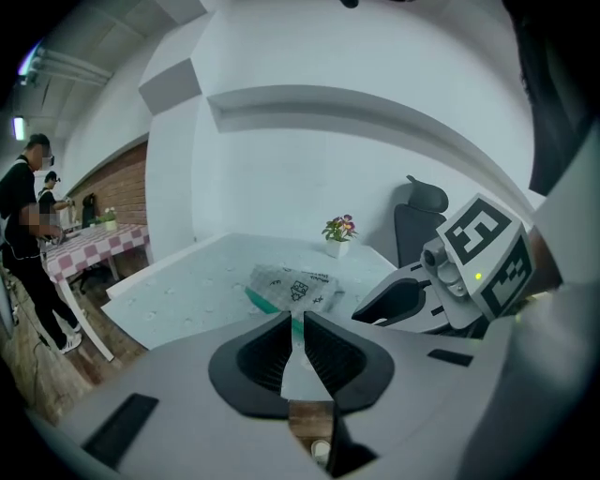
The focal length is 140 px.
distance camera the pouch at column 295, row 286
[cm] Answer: 20.7 centimeters
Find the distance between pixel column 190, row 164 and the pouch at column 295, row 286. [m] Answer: 0.714 meters
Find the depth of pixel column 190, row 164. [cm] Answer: 51.0 centimeters
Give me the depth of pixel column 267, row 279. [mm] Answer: 206 millimeters
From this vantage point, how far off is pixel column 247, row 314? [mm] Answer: 221 millimeters
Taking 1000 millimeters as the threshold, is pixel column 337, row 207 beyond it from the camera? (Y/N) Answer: N
